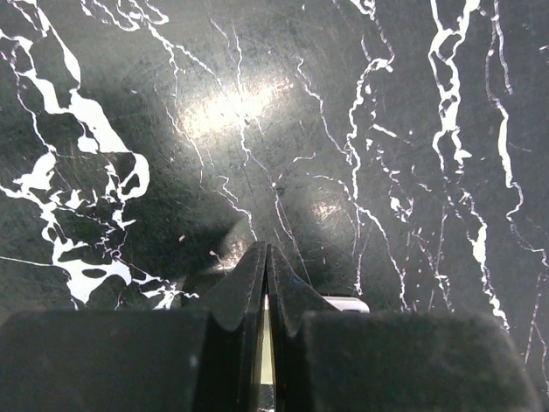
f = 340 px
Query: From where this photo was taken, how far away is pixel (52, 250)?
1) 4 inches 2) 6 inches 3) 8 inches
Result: 2) 6 inches
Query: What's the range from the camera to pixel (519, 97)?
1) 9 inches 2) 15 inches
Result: 1) 9 inches
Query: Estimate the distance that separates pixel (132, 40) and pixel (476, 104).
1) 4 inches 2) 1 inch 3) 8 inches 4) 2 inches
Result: 3) 8 inches
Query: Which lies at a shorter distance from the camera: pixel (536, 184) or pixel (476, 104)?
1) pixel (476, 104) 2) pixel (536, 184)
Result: 1) pixel (476, 104)
